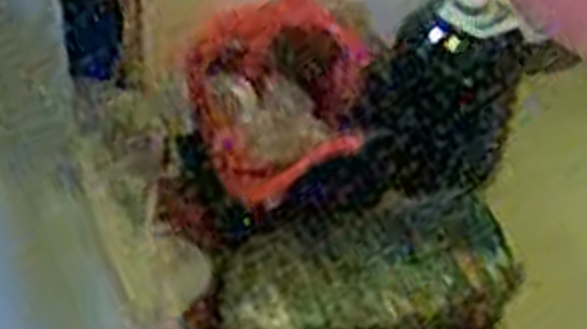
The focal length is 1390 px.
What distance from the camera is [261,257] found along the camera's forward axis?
1.531m

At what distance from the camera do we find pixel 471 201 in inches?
61.65

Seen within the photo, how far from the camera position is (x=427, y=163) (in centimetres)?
157.9

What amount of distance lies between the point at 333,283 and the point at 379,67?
0.265 metres

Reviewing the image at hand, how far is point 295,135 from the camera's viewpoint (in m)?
1.573

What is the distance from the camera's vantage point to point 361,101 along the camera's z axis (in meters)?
1.598

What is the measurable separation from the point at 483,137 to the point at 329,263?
235 millimetres

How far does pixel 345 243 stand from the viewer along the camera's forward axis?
1.546 m

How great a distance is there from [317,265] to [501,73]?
0.309m

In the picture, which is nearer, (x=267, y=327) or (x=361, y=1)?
(x=267, y=327)

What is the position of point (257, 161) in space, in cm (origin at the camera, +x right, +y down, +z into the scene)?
(-4.1, -0.3, 156.3)

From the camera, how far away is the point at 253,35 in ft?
5.230

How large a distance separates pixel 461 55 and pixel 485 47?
0.029 metres

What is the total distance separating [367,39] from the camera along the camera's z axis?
1646 millimetres

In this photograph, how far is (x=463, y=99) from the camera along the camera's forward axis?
1.607m

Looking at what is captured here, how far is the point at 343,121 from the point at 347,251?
0.505ft

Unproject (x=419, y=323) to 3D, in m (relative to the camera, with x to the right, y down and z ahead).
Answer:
(0.140, 0.176, 1.533)

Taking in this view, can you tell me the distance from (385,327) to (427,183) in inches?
6.74

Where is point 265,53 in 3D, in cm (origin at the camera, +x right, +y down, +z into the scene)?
(-3.2, -12.7, 159.3)
